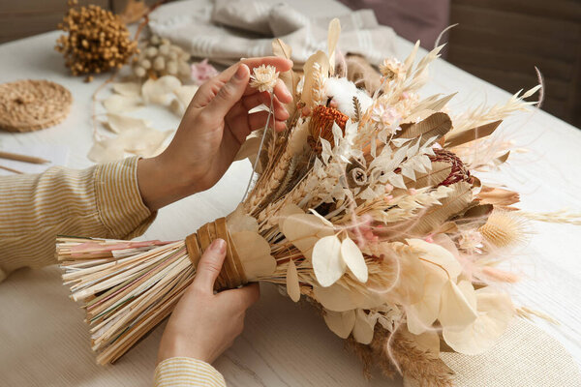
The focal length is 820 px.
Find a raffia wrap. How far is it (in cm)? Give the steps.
Location: (231, 253)
Edge pixels: (200, 227), (239, 285)
Size in pixels = sqrt((239 - 200)**2 + (285 - 227)**2) = 70 px
Physical size ~ 6.8 cm
Distance = focal length * physical size / size in pixels = 820 * 6.8 / 70 = 79.7 cm
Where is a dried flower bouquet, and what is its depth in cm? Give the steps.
Location: (344, 225)
Edge pixels: (69, 283), (514, 194)
Size in pixels = sqrt((514 - 69)**2 + (283 - 194)**2) = 454 px
Physical size ~ 40.4 cm
Distance = focal length * physical size / size in pixels = 820 * 40.4 / 454 = 73.0 cm
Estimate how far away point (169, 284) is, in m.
0.796
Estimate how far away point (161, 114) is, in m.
1.163
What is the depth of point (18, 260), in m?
0.867
